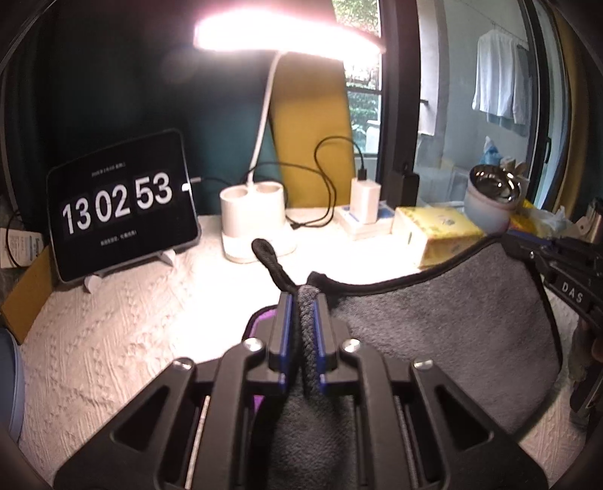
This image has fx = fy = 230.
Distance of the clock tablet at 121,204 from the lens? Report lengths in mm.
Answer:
251 millimeters.
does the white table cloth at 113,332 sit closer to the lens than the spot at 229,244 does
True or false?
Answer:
true
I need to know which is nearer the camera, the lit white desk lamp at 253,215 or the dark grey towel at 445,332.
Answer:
The dark grey towel, it seems.
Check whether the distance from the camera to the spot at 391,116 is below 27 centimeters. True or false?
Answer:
false
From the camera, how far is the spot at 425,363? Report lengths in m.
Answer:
Somewhere near 0.064 meters.
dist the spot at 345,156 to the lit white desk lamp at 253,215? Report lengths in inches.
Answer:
Looks like 6.6 inches.
